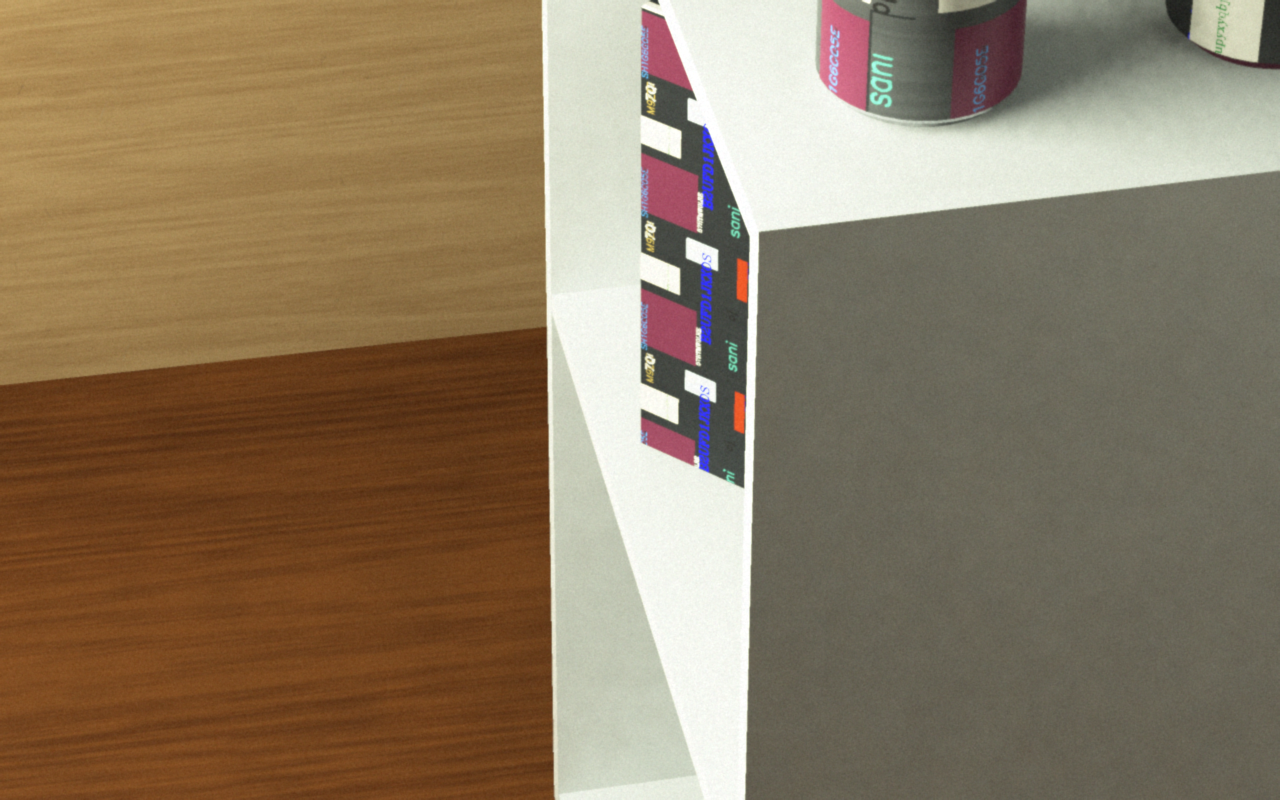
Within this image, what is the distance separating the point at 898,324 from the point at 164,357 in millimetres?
924

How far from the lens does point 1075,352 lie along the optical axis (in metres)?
1.29

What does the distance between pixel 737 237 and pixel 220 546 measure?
573mm

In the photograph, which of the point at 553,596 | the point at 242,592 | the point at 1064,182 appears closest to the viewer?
the point at 1064,182

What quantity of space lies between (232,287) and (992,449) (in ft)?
2.86

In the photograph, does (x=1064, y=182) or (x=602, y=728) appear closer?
(x=1064, y=182)

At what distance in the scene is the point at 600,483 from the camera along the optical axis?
5.754ft

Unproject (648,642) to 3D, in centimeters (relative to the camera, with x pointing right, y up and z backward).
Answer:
(0.4, -10.8, -181.5)

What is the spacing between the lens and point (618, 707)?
1.83 m

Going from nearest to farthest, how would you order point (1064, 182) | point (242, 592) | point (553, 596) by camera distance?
point (1064, 182), point (553, 596), point (242, 592)

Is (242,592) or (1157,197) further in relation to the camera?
(242,592)

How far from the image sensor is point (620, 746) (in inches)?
72.85

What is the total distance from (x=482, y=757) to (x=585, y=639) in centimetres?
11.7

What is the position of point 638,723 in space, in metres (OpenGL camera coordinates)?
(-0.001, -0.147, -1.844)

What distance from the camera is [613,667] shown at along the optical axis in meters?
1.82

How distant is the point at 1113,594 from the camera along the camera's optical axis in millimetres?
1353

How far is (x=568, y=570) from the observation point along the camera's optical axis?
5.840 feet

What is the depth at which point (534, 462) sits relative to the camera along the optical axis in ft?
6.79

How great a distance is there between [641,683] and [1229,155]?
627 mm

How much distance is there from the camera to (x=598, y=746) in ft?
6.06

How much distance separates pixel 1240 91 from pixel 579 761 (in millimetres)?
653

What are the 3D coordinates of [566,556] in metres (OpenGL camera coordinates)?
(-0.032, -0.068, -1.775)
